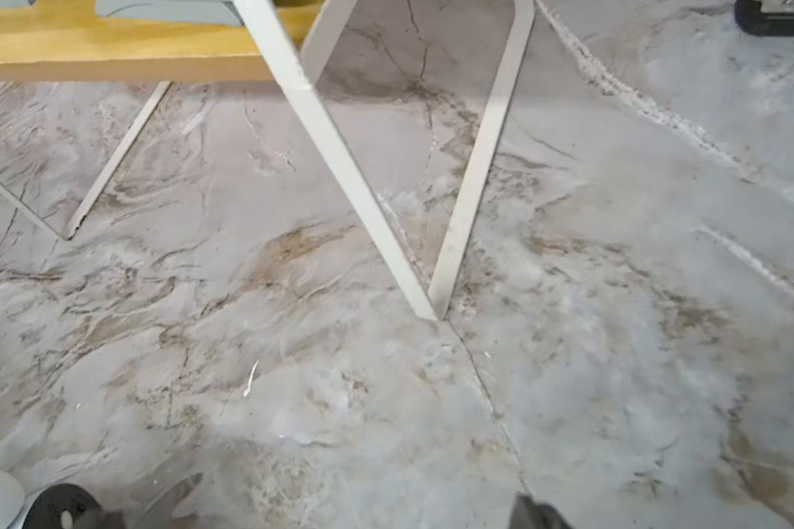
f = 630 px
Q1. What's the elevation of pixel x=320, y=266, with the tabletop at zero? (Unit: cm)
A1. 0

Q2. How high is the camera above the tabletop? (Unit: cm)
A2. 27

